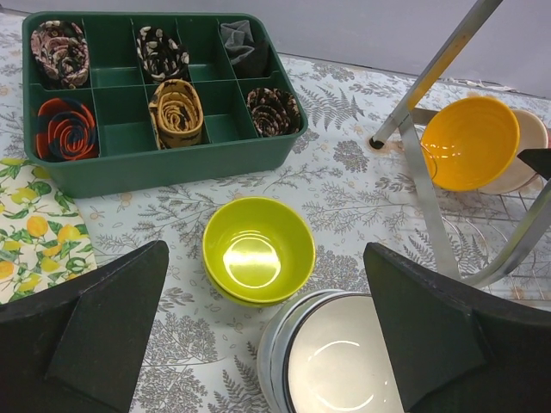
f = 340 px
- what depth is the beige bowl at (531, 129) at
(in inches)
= 17
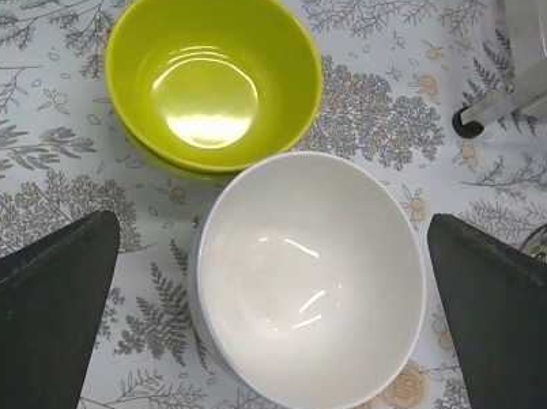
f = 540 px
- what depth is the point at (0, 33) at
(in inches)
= 13
